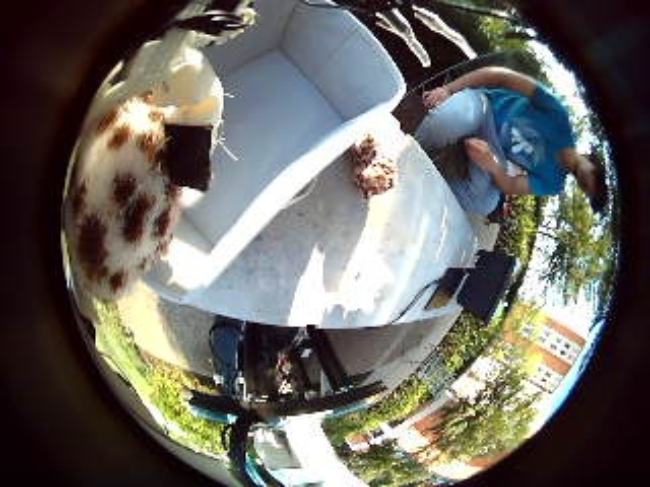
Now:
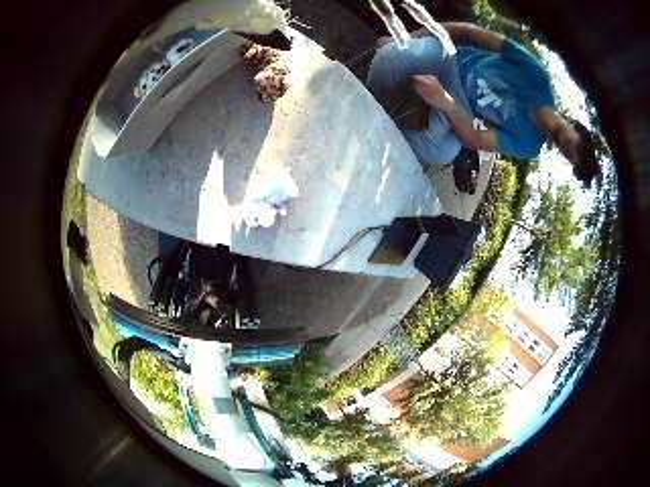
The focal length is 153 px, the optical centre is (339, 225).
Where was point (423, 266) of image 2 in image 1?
[463, 301]
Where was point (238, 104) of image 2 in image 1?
[338, 199]
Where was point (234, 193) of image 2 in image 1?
[332, 283]
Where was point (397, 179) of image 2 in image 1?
[450, 236]
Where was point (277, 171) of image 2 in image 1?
[370, 258]
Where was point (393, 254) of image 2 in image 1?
[443, 298]
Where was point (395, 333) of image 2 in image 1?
[428, 363]
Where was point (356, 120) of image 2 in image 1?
[427, 197]
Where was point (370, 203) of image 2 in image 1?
[432, 264]
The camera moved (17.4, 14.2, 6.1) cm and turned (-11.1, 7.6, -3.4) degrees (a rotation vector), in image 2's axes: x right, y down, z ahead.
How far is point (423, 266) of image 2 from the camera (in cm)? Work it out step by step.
In image 1: (463, 301)
Lens distortion: too large to triangulate
Depth by eye ≈ 95.5 cm
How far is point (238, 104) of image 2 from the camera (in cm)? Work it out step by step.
In image 1: (338, 199)
Lens distortion: too large to triangulate
Depth by eye ≈ 22.8 cm
